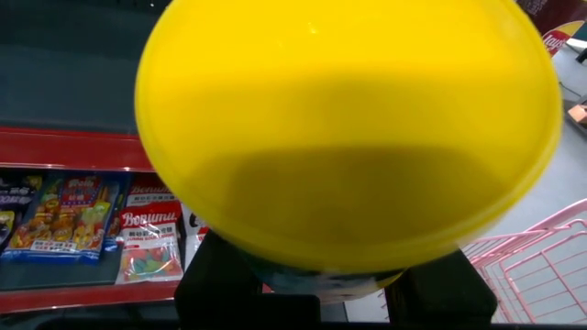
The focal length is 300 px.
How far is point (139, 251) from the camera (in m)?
0.626
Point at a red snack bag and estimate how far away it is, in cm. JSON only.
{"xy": [149, 260], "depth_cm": 62.3}
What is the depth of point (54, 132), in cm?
28.8
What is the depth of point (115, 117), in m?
0.317
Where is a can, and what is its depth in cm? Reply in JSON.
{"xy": [557, 15], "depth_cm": 27.7}
